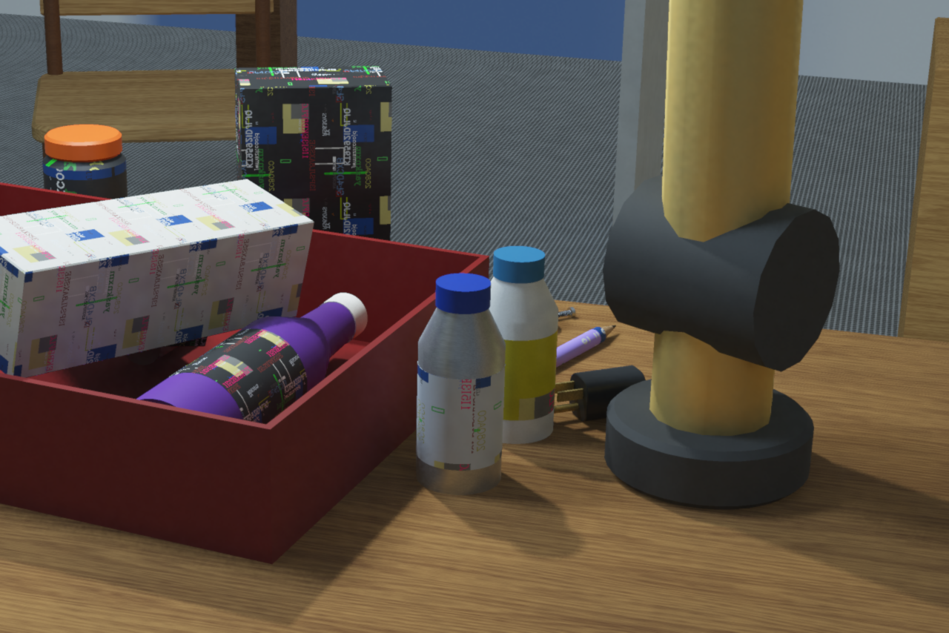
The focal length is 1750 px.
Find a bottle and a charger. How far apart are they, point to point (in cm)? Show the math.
Bottle: at (526, 342), depth ≈ 101.1 cm
Charger: at (594, 390), depth ≈ 105.5 cm
Offset across the image ≈ 5.2 cm
Depth offset = 105.5 - 101.1 = 4.4 cm
Total distance = √(offset across the image² + depth offset²) = √(5.2² + 4.4²) = 6.8 cm
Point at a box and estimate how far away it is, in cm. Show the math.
Position in the image: (144, 273)
Opposite edges: (141, 195), (164, 345)
Apparent size = √((164 - 141)² + (345 - 195)²) = 152 px
Actual size ≈ 9.2 cm
Depth = focal length × actual size / apparent size = 1750 × 9.2 / 152 = 105.9 cm
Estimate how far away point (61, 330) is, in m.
0.956
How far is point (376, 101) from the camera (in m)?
1.174
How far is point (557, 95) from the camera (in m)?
5.144
